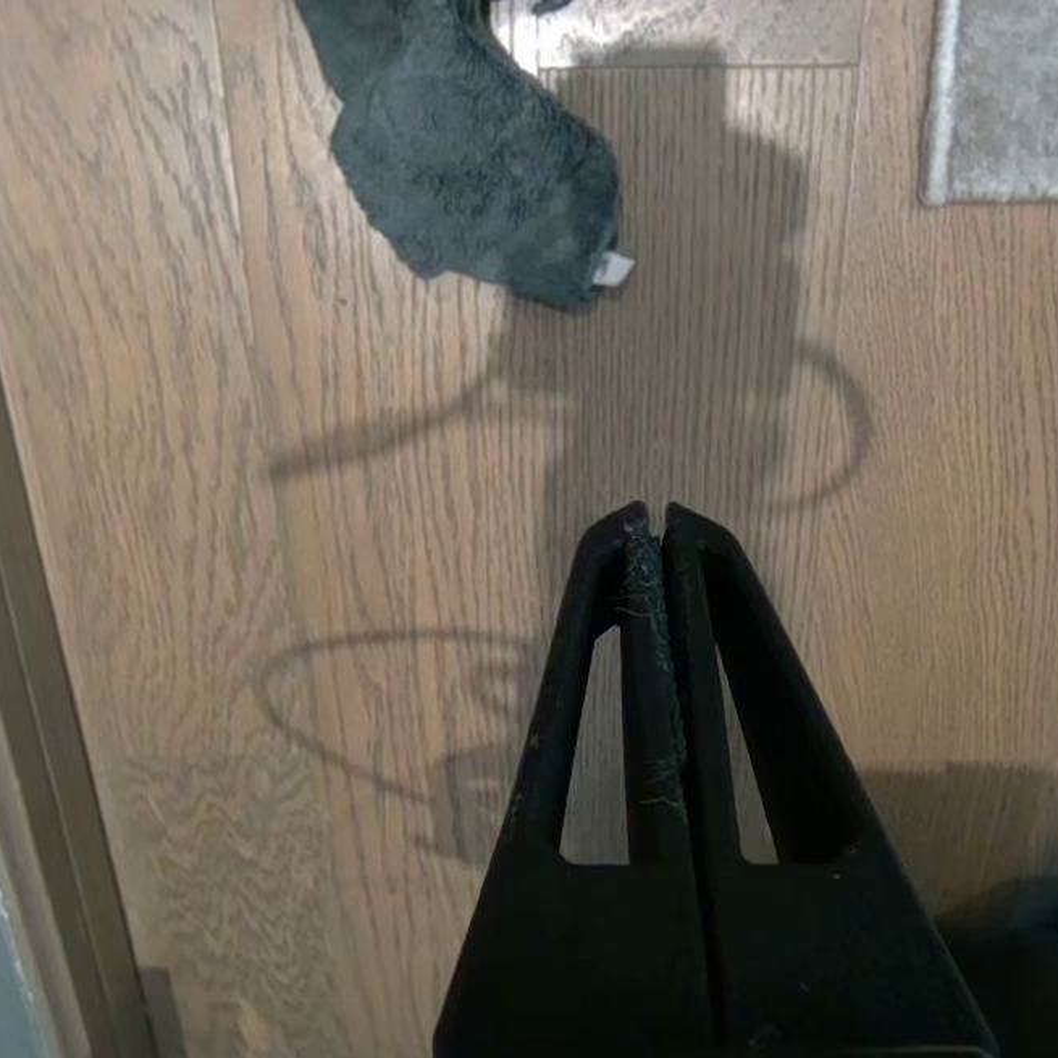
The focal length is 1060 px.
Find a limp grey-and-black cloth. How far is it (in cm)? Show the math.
Pixel: (475, 167)
Opposite edges: (368, 215), (529, 78)
Size in the image = √((529 - 368)² + (215 - 78)²) = 211 px
Actual size ≈ 7.4 cm
Depth = focal length × actual size / size in the image = 1060 × 7.4 / 211 = 37.2 cm
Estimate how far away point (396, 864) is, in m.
0.579
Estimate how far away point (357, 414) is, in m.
0.477
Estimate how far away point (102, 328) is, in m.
0.461
